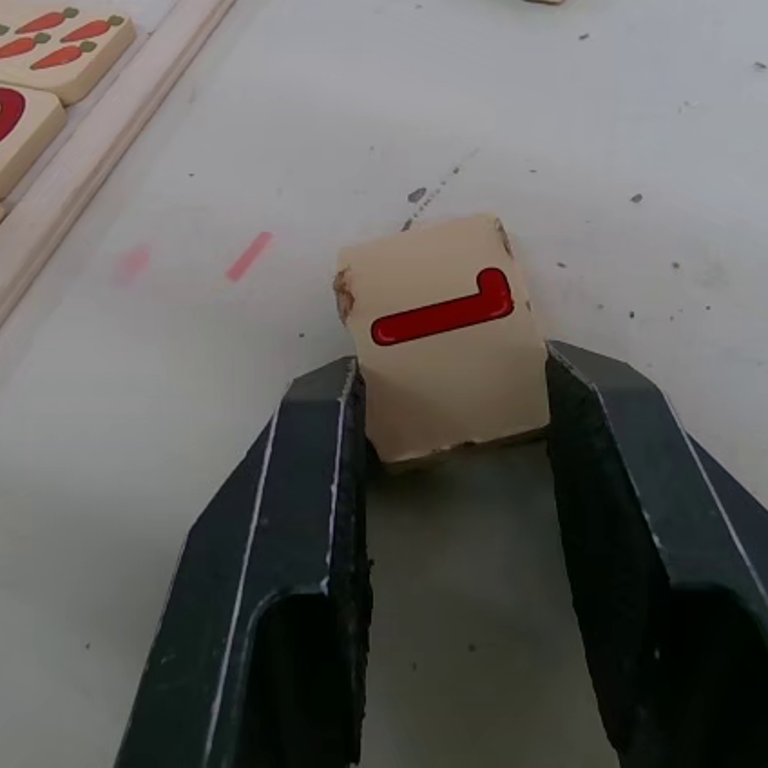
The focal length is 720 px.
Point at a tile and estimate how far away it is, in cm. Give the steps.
Pixel: (430, 297)
Edge pixels: (359, 356), (532, 316)
Size in pixels = sqrt((532 - 359)^2 + (356 - 316)^2) = 178 px
Physical size: about 2.5 cm
Distance from the camera = focal length * physical size / size in pixels = 720 * 2.5 / 178 = 10.1 cm
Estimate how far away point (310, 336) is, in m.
0.109
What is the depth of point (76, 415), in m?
0.102
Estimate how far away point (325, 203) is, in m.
0.126
